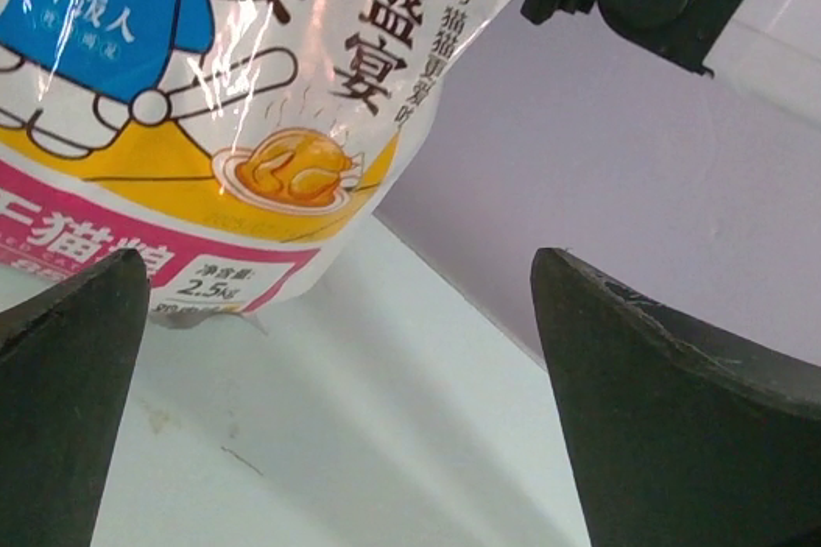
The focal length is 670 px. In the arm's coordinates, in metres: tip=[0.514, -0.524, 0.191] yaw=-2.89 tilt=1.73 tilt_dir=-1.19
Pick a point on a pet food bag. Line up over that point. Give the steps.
Pet food bag: at (80, 28)
Going straight down, the gripper lands at: (19, 525)
Gap right in the picture ≈ -0.069 m, ignoring height (the point only appears right of the landing spot because of the viewpoint)
Gap up in the picture ≈ 0.072 m
Picture right, in the arm's axes = (cos(yaw), sin(yaw)) = (cos(-2.89), sin(-2.89)) = (-0.969, -0.249)
Picture up, in the arm's axes = (-sin(yaw), cos(yaw)) = (0.249, -0.969)
Move = gap right * picture right + gap up * picture up = -0.069 * (-0.969, -0.249) + 0.072 * (0.249, -0.969) = (0.085, -0.053) m
Goal = tip + move = (0.514, -0.524) + (0.085, -0.053) = (0.599, -0.577) m
Length of the move = sqrt(0.085^2 + (-0.053)^2) = 0.100 m
Lined up before moving (within 0.02 m)? 0.100 >= 0.02, so no
